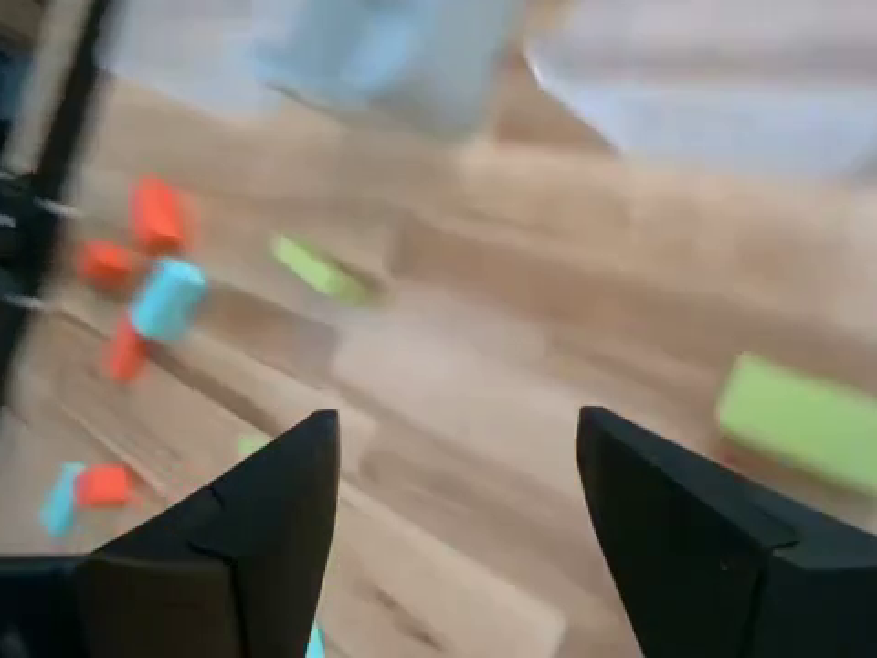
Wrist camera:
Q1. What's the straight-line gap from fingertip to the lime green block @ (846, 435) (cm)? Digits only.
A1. 17.8

